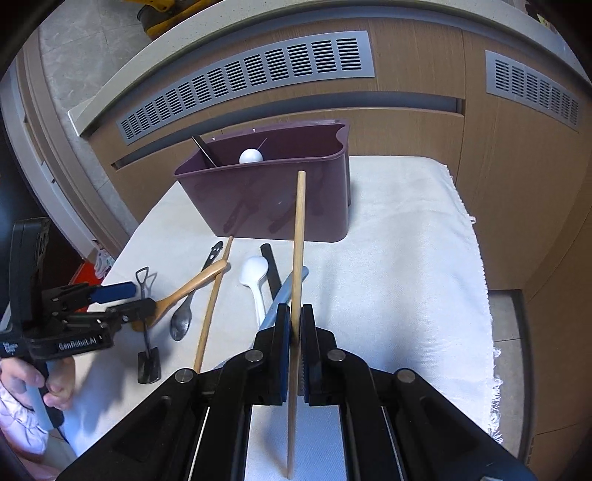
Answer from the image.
> What's the depth of the maroon utensil holder at (x=266, y=200) in this frame?
Options: 0.350 m | 0.217 m
0.217 m
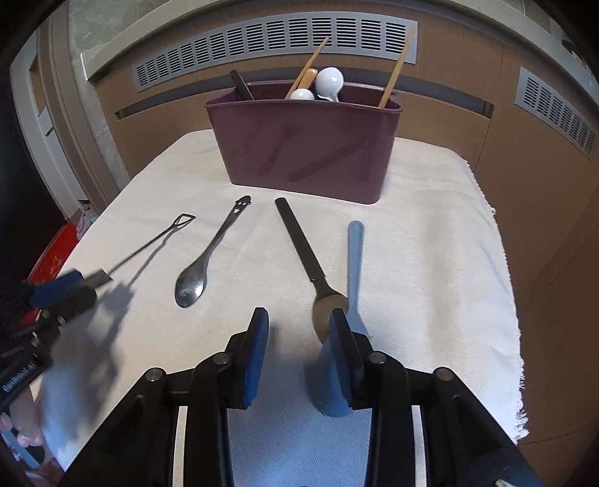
> What's the depth of the spot at pixel (x=276, y=249) in this frame?
Options: 0.051 m | 0.194 m | 0.100 m | 0.378 m
0.194 m
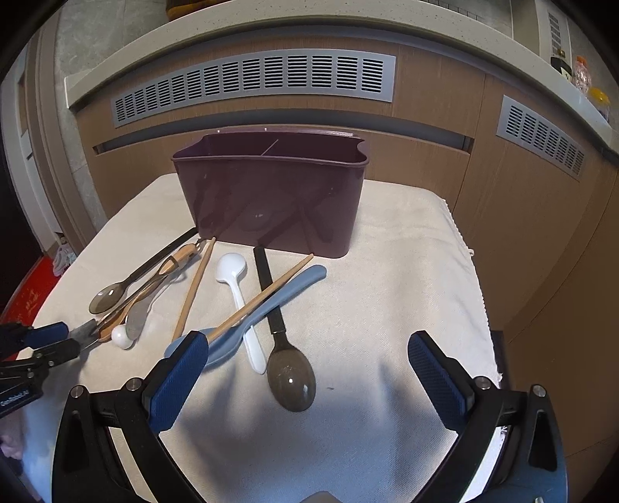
> What's the depth of the dark spoon at (x=291, y=381) in this frame?
Options: 0.106 m | 0.149 m
0.149 m
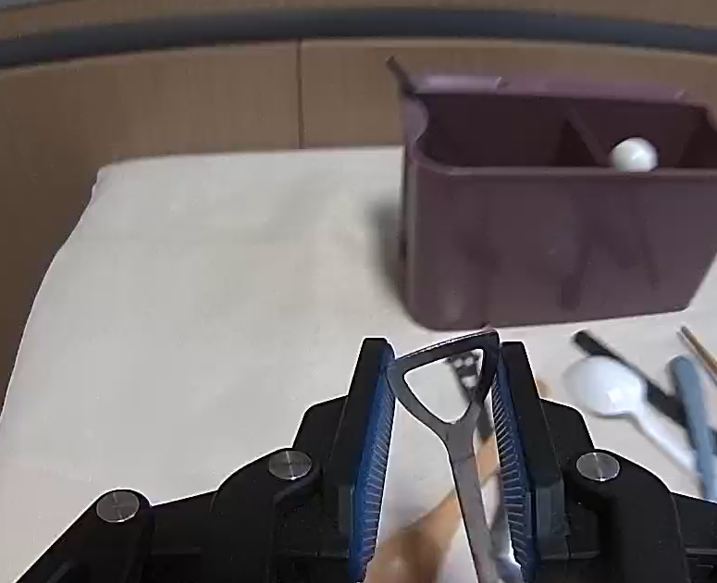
> What's the depth of the white spoon at (x=633, y=154) in this frame?
Options: 0.975 m | 0.476 m | 0.233 m
0.233 m
